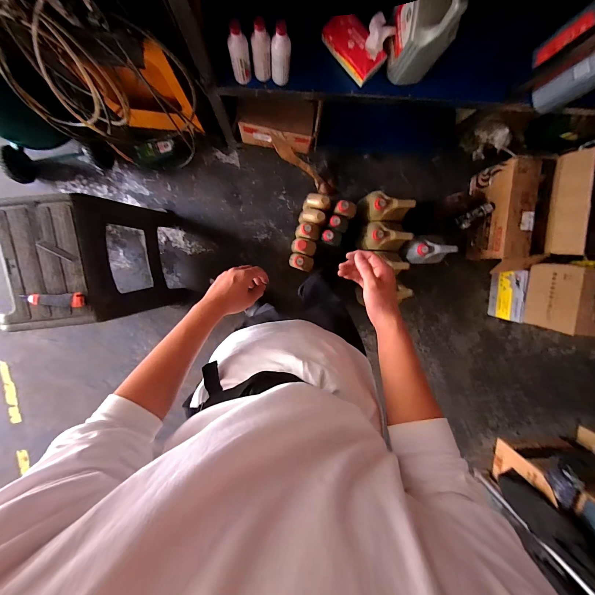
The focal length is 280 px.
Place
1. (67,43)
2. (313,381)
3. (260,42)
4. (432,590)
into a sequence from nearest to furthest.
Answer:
(432,590) → (313,381) → (67,43) → (260,42)

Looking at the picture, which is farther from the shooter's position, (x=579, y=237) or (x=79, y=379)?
(x=79, y=379)

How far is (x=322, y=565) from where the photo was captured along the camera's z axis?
17.4 centimetres

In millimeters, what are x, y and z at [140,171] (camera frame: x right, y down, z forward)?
(-726, -583, 1274)

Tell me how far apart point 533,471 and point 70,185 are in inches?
104.45

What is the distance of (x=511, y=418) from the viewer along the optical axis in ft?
5.413

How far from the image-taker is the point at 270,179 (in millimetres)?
1337

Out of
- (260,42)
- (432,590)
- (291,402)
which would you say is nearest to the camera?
(432,590)

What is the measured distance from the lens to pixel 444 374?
5.079 ft

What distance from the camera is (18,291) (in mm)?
754

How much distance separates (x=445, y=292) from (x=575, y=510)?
3.626 ft

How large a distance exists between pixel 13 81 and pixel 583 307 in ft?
6.485

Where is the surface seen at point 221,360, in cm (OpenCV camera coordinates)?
(-13.1, 10.9, 47.7)

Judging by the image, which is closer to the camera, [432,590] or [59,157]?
[432,590]

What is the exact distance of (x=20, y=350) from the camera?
133.2cm

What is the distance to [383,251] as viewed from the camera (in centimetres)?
125.4

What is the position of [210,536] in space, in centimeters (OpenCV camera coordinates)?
(-5.6, 15.4, 17.7)

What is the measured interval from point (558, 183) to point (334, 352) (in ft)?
4.614

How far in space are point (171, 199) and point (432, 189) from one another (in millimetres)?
1319

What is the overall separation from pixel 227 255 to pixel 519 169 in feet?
4.442

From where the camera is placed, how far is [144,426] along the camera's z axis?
0.387m

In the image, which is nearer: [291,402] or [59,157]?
[291,402]

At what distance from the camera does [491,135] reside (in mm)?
1254
